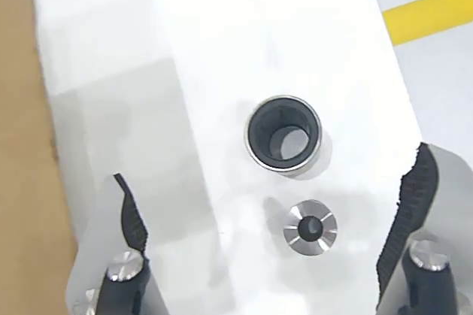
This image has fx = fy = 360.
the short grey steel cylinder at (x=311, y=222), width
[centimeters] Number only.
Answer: 3.8
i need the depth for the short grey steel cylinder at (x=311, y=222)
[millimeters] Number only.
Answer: 251
